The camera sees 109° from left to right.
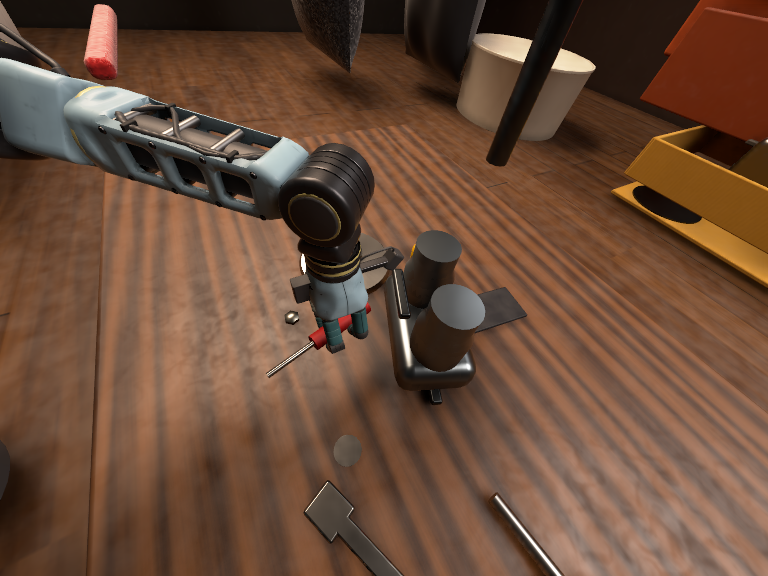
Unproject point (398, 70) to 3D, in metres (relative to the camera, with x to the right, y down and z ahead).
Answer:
(0.096, -1.433, 1.821)

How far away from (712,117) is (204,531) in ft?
5.98

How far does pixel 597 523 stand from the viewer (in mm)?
375

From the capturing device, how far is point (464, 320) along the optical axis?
33.9 cm

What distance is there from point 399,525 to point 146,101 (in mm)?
526

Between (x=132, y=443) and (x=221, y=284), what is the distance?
280 mm

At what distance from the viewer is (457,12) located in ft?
3.89

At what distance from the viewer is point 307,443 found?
39.7cm

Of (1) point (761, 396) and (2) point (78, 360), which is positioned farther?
(1) point (761, 396)

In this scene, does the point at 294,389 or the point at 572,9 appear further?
the point at 294,389

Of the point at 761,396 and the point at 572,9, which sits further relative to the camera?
the point at 761,396

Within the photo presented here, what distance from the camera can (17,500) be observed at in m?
0.38

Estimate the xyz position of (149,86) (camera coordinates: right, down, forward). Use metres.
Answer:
(-1.073, -0.922, 1.265)

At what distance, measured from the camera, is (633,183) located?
110.5 centimetres

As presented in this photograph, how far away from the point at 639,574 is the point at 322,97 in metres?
1.80

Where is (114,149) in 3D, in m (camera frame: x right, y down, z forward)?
(-0.218, -0.112, 0.223)

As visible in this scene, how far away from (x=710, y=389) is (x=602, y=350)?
0.19 m

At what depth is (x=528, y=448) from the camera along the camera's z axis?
0.42 metres

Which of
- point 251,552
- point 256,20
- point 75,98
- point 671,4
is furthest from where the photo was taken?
point 256,20

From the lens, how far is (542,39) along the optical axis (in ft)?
0.61

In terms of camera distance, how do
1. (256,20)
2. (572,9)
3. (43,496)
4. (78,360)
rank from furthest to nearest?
(256,20)
(78,360)
(43,496)
(572,9)

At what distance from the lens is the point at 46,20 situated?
1.60 m

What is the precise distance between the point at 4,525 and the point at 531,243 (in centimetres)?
105.9
